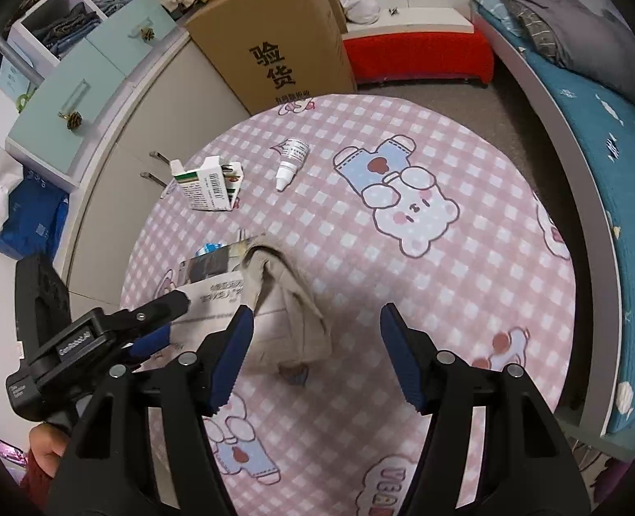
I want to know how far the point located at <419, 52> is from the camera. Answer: Estimated at 84.1 cm.
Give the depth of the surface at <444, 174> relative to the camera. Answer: That's 20.7 cm.
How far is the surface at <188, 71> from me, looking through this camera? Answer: Around 61.1 cm.
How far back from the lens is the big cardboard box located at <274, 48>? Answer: Roughly 64.2 cm.
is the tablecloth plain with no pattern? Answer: No, it has a pink and white check with cartoon characters.
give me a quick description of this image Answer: Black gripper jaws reach over a round table with a pink checked cartoon tablecloth, holding a beige cloth bag, a small white bottle and an opened small carton, with drawers, a cardboard box and a bed around it.
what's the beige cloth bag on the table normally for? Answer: It's for carrying or storing items.
